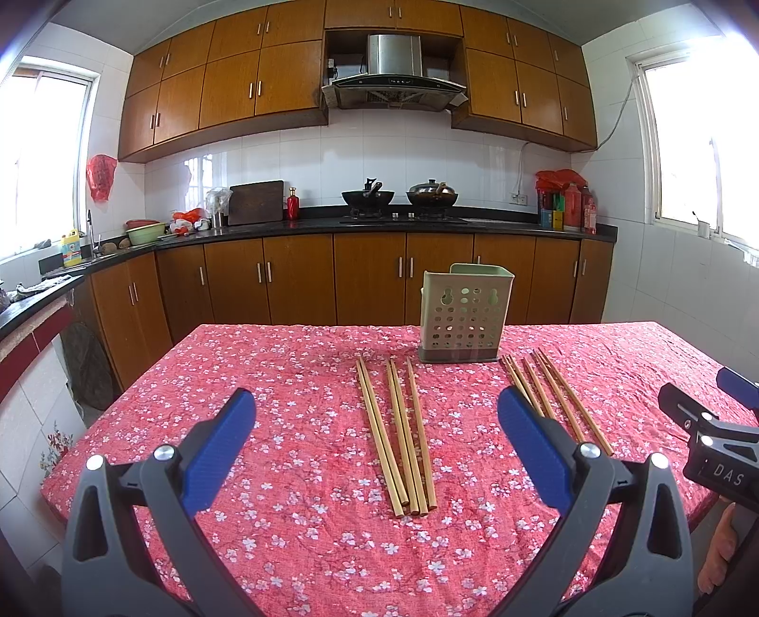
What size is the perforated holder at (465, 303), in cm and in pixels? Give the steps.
Real size ≈ 15.7 cm
Edge pixels: (464, 362), (468, 263)
Size in the image = √((468 − 464)² + (362 − 263)²) = 99 px
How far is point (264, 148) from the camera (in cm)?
177.8
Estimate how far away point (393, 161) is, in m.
1.878
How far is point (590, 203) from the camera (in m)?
1.567
